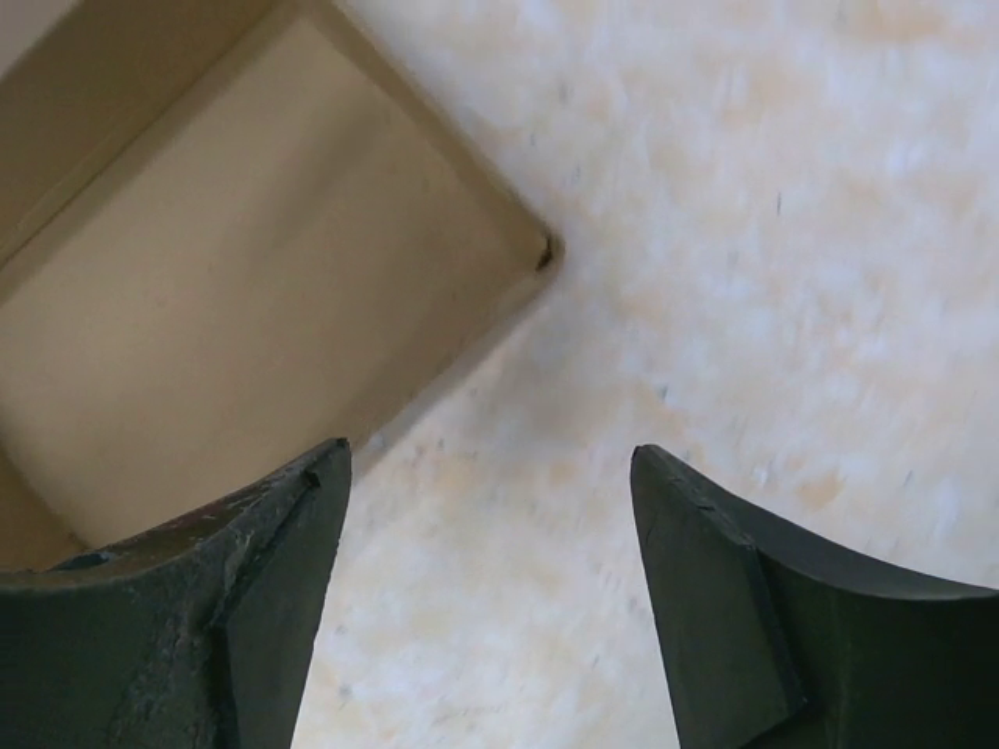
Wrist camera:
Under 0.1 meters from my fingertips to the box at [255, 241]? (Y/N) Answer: N
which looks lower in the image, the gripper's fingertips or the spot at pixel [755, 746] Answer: the spot at pixel [755, 746]
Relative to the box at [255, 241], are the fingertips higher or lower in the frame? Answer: lower
